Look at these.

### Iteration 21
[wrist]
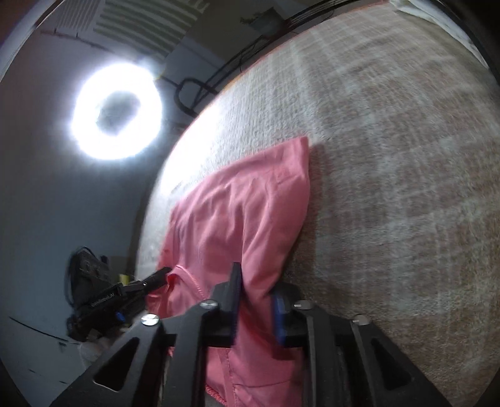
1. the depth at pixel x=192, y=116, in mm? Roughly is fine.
903 mm
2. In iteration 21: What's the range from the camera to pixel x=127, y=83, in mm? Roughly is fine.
336 mm
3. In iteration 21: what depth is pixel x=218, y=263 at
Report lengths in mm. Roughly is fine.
132 mm

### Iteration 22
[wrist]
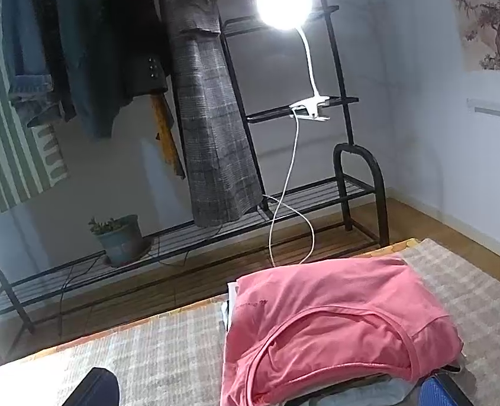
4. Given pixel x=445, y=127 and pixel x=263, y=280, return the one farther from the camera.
Pixel x=445, y=127
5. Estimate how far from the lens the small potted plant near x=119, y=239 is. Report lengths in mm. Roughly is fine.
1087 mm
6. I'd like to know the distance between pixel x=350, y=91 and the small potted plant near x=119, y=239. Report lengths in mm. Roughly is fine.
1090 mm
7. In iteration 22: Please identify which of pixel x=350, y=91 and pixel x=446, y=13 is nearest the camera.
Pixel x=446, y=13
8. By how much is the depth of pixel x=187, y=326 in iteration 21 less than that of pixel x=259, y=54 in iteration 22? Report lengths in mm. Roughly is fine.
1308 mm
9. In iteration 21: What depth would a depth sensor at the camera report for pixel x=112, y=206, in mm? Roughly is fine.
2057 mm
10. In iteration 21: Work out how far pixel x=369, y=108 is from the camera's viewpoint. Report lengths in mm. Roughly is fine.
94 mm
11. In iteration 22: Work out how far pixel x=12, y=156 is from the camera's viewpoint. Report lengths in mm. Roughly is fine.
986 mm
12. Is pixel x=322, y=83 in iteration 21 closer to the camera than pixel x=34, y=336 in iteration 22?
Yes
